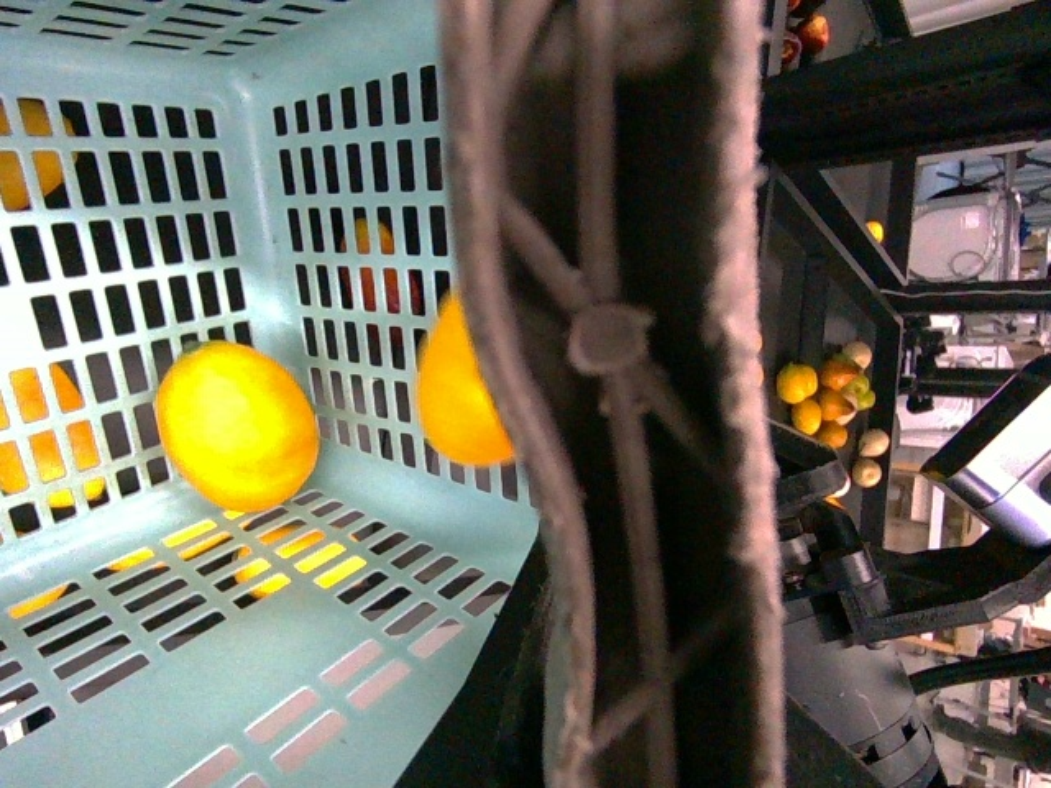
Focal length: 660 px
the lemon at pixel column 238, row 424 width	80 millimetres
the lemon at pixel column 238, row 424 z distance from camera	290 millimetres
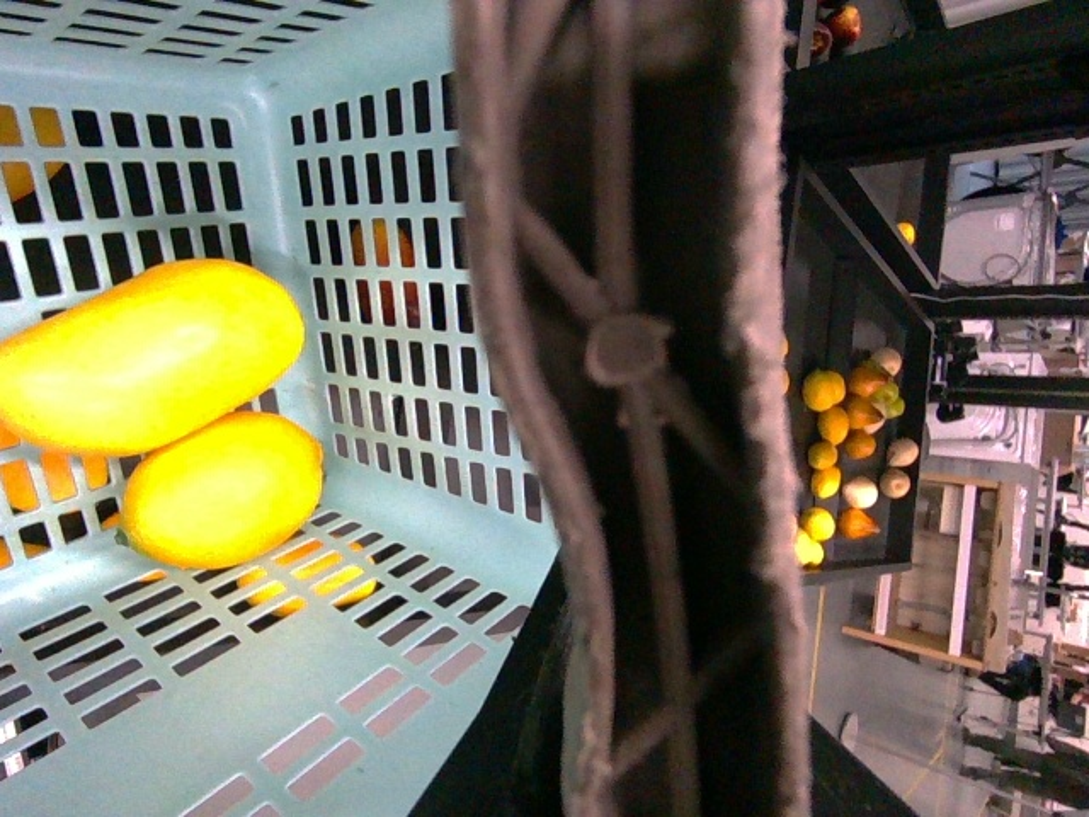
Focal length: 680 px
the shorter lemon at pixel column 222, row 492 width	60 millimetres
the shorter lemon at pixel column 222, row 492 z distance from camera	278 millimetres
